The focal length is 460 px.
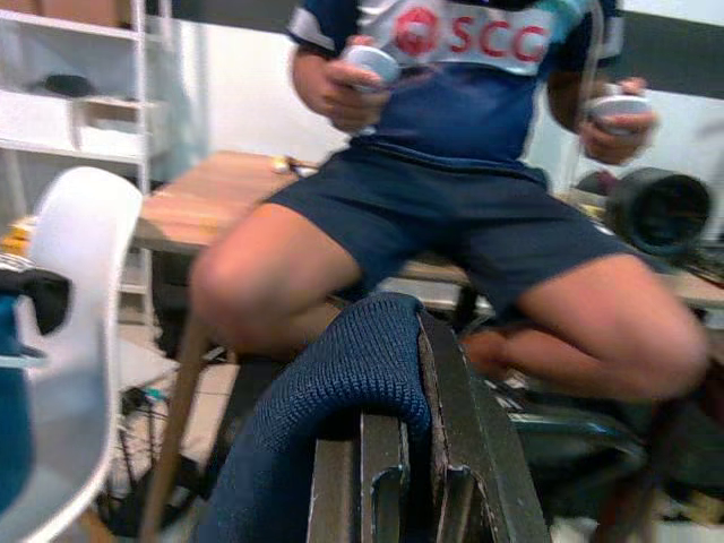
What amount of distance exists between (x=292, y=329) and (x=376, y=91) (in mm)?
342

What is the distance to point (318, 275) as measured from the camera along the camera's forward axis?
642 mm

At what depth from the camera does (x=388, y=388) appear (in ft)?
0.232

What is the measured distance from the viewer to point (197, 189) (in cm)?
97.2

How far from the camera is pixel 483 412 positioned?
7.2cm

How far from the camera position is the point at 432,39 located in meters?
0.713

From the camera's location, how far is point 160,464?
925 mm

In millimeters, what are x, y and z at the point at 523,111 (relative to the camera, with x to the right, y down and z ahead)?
(279, -251, 776)

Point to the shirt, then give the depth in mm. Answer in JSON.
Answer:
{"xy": [475, 58], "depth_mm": 728}

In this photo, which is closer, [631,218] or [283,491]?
[283,491]

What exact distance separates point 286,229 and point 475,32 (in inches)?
16.59

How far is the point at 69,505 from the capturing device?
0.643m

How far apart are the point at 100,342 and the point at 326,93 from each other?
0.514m

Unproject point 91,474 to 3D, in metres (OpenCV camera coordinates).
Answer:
(-0.393, 0.316, 0.669)

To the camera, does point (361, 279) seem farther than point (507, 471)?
Yes

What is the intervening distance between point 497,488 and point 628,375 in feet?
2.102

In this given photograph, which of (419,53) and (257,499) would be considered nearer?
(257,499)

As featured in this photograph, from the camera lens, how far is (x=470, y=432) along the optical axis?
0.221 ft
